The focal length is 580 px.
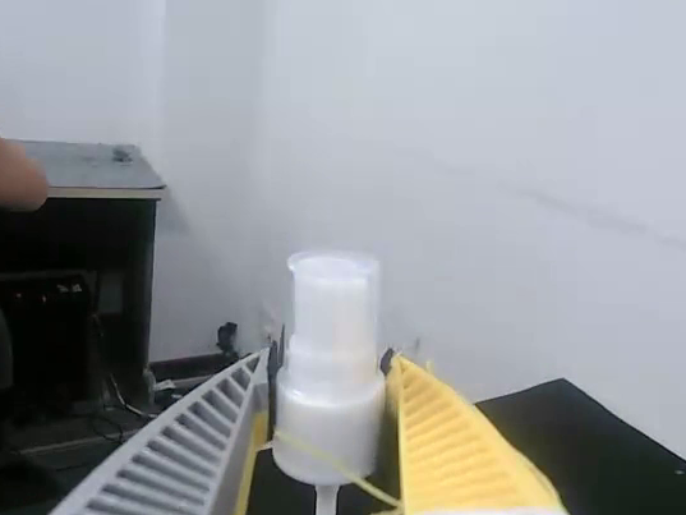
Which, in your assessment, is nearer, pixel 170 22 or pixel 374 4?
pixel 374 4

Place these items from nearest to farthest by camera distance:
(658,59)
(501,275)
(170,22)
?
(658,59), (501,275), (170,22)

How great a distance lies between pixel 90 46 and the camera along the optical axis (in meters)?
1.602

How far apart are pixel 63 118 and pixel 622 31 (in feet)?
4.932

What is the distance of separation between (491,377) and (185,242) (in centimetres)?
111.2

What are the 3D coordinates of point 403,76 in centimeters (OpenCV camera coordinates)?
(10.5, -31.7, 101.3)

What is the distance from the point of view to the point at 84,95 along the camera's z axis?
1.649 meters

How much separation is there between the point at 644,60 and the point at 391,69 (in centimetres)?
46.2

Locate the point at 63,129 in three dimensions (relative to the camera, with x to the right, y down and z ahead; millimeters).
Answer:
(-810, -370, 1677)

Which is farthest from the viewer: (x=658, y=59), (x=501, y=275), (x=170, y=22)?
(x=170, y=22)

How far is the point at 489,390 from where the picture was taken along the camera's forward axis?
2.957 feet

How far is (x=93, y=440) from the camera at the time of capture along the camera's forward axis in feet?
5.473

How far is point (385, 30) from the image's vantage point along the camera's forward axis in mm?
1040

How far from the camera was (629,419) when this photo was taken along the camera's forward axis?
72.1 centimetres

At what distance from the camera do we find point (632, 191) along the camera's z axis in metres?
0.690

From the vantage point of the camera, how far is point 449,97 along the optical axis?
926mm

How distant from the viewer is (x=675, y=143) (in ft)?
2.117

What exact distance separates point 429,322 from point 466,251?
0.517 feet

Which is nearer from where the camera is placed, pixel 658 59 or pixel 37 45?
pixel 658 59

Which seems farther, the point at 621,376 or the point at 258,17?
the point at 258,17

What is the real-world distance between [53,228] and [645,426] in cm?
155.5

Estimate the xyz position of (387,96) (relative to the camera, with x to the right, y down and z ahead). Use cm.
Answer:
(8.1, -29.2, 105.0)

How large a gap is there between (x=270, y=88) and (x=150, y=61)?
448mm
